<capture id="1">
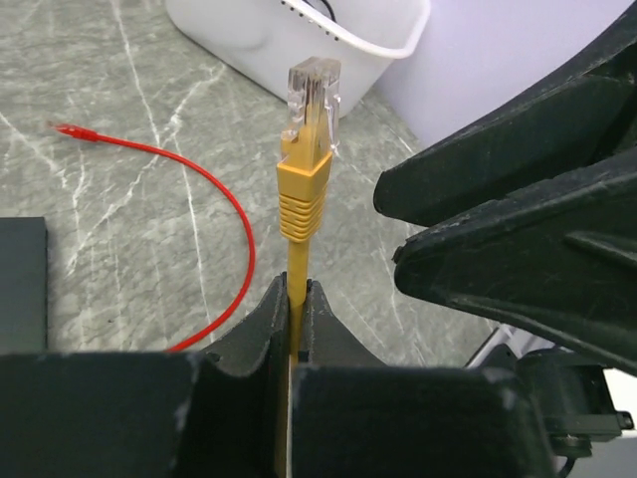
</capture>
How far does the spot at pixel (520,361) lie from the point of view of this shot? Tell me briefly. Approximately 368 mm.
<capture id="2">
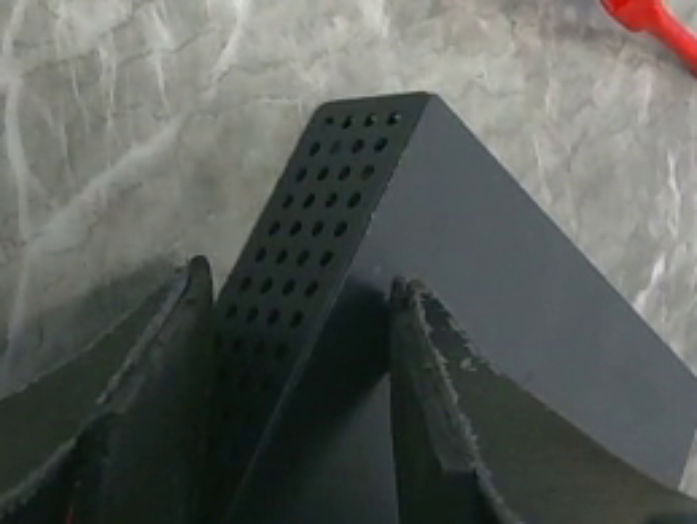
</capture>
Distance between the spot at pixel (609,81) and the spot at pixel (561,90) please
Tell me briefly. That's roughly 19 mm.
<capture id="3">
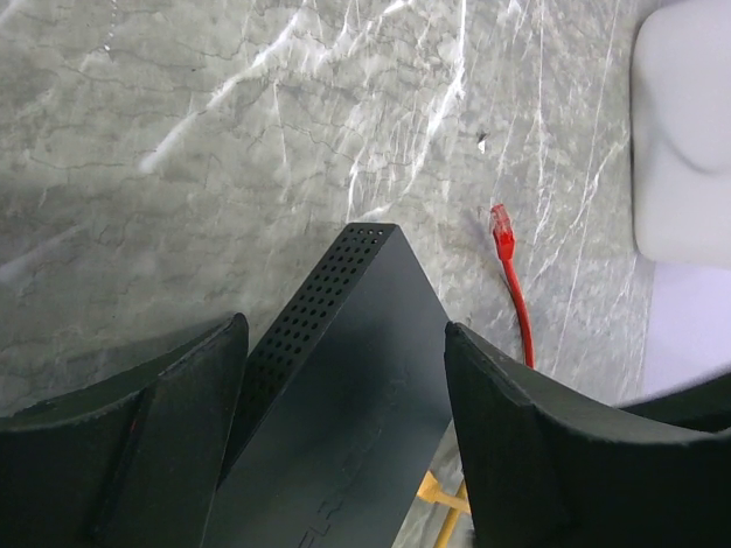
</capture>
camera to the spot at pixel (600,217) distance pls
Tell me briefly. 461 mm from the camera.
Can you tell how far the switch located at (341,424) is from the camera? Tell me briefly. Roughly 158 mm.
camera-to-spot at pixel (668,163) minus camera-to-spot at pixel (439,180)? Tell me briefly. Something like 270 mm.
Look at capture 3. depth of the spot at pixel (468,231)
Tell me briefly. I'd say 263 mm.
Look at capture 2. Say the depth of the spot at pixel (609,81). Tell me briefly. The depth is 234 mm.
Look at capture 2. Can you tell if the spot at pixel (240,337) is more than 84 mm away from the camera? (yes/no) yes
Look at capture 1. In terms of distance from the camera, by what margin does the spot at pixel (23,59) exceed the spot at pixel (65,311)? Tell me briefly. Approximately 91 mm.
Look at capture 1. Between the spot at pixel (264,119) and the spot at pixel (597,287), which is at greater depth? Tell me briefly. The spot at pixel (264,119) is the farther one.
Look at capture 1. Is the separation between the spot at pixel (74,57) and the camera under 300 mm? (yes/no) no
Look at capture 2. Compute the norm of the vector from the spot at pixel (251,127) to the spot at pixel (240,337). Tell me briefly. 34 mm or so.
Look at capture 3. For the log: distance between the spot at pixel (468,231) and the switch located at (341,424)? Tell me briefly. 147 mm or so.
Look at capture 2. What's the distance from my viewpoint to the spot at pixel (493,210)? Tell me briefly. Close to 172 mm.
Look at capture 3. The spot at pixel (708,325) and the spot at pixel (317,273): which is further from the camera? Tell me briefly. My answer is the spot at pixel (708,325).
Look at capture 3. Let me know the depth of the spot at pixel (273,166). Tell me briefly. 158 mm from the camera.
